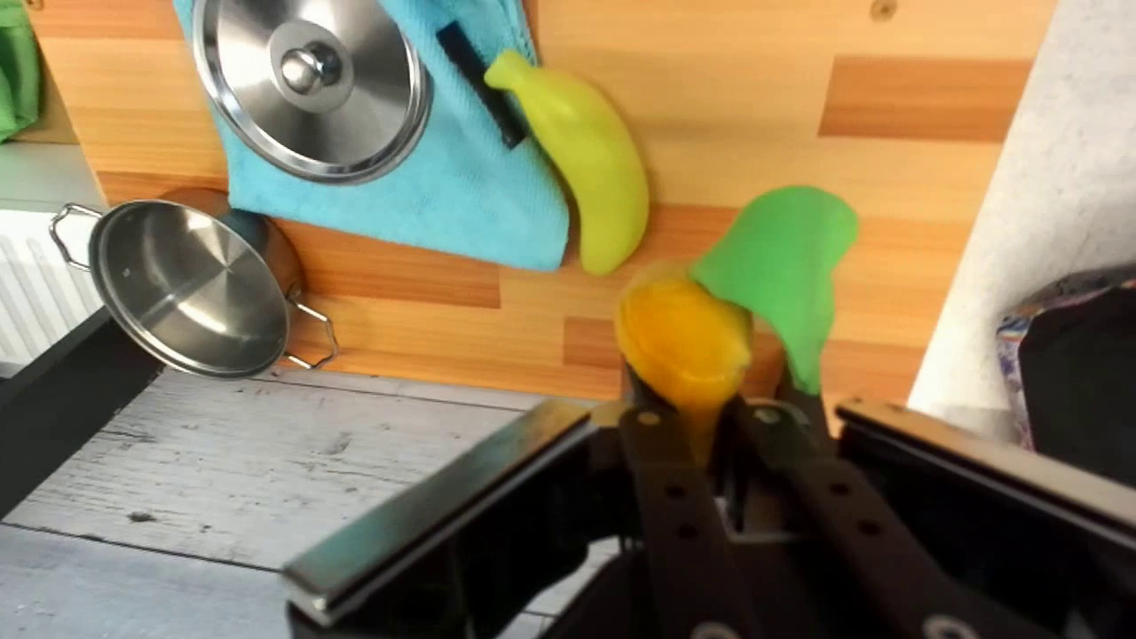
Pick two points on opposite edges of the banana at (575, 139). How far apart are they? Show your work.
Actual size ≈ 8.0 cm
Edge pixels: (538, 67), (634, 252)
Size in pixels = √((634 − 538)² + (252 − 67)²) = 208 px
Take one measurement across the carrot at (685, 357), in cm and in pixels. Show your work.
Actual size ≈ 2.6 cm
Edge pixels: (648, 384), (748, 313)
Size in pixels = √((748 − 648)² + (384 − 313)²) = 123 px
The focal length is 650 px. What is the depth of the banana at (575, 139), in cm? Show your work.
Distance from the camera = focal length × actual size / size in pixels = 650 × 8.0 / 208 = 25.0 cm
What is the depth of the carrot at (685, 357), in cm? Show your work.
Distance from the camera = focal length × actual size / size in pixels = 650 × 2.6 / 123 = 13.7 cm
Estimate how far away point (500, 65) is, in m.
0.236
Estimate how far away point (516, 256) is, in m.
0.277
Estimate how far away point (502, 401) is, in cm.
32.9
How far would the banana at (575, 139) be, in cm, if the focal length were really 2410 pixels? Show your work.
Distance from the camera = focal length × actual size / size in pixels = 2410 × 8.0 / 208 = 92.7 cm
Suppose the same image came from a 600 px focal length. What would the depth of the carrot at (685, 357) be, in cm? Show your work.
Distance from the camera = focal length × actual size / size in pixels = 600 × 2.6 / 123 = 12.7 cm
